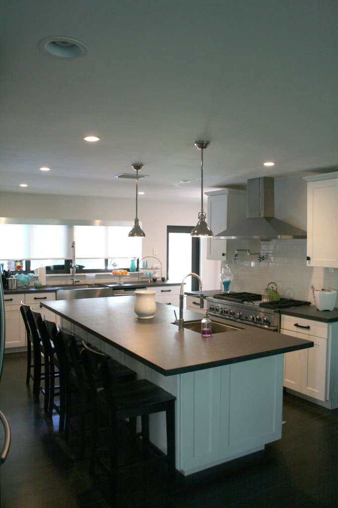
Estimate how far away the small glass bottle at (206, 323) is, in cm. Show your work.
Edges: (206, 310), (206, 337)
Physical size ≈ 20.4 cm
Apparent size = 337 − 310 = 27 px
Focal length ≈ 400 px
Distance from the camera = focal length × physical size / apparent size = 400 × 20.4 / 27 = 302.2 cm
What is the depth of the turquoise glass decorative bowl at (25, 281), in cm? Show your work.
Edges: (15, 276), (33, 276)
Physical size ≈ 27.4 cm
Apparent size = 33 − 15 = 18 px
Distance from the camera = focal length × physical size / apparent size = 400 × 27.4 / 18 = 608.9 cm
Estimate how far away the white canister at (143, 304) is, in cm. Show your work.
Edges: (145, 290), (145, 319)
Physical size ≈ 26.1 cm
Apparent size = 319 − 290 = 29 px
Distance from the camera = focal length × physical size / apparent size = 400 × 26.1 / 29 = 360.0 cm
